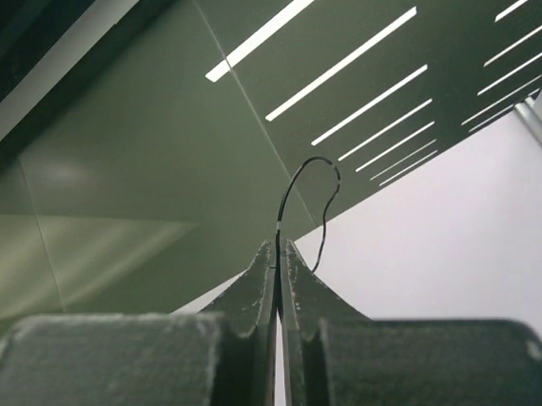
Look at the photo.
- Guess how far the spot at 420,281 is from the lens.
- 0.750 meters.
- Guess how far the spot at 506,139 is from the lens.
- 0.718 meters.
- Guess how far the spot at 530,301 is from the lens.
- 0.665 meters.
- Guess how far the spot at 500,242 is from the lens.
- 0.698 meters.
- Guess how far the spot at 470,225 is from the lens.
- 0.725 meters.
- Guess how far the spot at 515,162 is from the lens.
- 0.705 meters.
